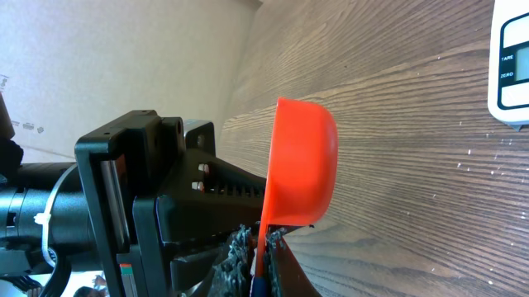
Question: On the screen, to get to the scoop seen at (303, 148), which vertical direction does the scale seen at (509, 32) need to take?
Answer: Down

Question: Which side of the jaws is the scoop seen at (303, 148) on in the picture, left or right?
Answer: Right

Question: If the robot picked up the scoop seen at (303, 148), would it need to carry it left or right to reach the scale seen at (509, 32)?
Answer: Right

Question: Hey, if I nudge the gripper 2 cm forward, are the fingertips going to end up short of the scoop seen at (303, 148)? Yes or no?
Answer: Yes

